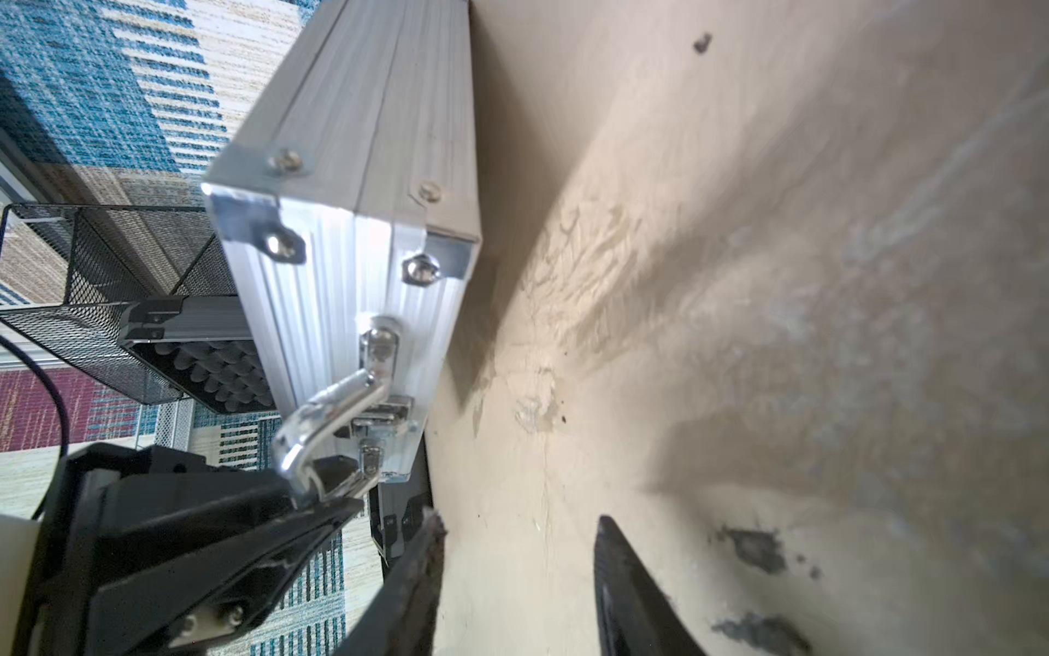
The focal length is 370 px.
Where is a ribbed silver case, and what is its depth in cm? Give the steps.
Location: (340, 185)
Opposite edges: (224, 248), (479, 233)
Apparent span = √((479 - 224)² + (248 - 233)²) = 255 px
Actual span ≈ 6.6 cm
Distance = focal length × actual span / apparent span = 370 × 6.6 / 255 = 9.6 cm
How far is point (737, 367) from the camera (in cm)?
8.3
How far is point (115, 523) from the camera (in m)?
0.134
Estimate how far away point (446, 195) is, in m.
0.105
